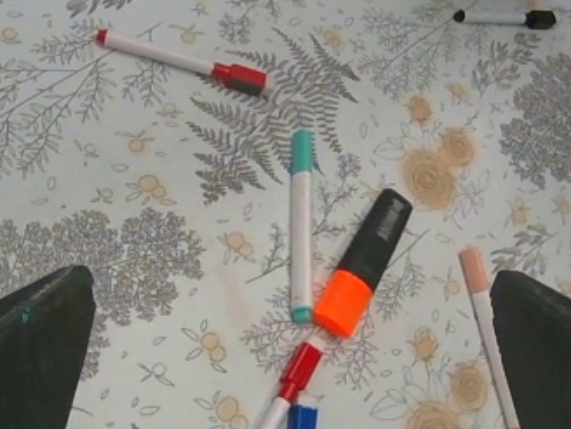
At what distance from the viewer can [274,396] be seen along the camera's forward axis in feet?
1.221

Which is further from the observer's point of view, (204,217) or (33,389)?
(204,217)

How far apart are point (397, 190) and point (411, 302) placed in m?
0.077

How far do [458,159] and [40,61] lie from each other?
0.942 feet

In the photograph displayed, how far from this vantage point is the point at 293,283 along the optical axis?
399 mm

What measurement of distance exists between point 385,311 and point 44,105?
9.20 inches

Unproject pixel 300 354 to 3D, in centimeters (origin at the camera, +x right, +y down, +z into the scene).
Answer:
(0.8, 7.7, 37.5)

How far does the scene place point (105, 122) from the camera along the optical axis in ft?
1.295

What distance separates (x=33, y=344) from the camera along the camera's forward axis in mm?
118

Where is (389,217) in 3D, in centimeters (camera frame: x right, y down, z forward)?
(6.5, 0.2, 43.1)

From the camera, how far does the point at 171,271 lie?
1.237ft

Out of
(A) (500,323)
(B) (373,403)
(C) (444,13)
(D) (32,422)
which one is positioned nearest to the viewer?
(D) (32,422)

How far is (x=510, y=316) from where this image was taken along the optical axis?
13.7cm

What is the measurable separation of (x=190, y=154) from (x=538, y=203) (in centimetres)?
26.5

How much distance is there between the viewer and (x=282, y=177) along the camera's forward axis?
427mm

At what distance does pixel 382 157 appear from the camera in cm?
46.4

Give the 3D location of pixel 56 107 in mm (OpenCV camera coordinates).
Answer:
(-129, -60, 386)

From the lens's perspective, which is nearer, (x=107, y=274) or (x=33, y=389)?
(x=33, y=389)

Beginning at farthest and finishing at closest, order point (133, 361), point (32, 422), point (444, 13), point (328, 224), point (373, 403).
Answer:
point (444, 13) > point (328, 224) > point (373, 403) > point (133, 361) > point (32, 422)

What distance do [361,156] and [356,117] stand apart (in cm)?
2.9

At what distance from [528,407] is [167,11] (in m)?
0.376

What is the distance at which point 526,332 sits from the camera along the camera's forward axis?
0.417 ft

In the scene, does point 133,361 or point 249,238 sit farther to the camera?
point 249,238
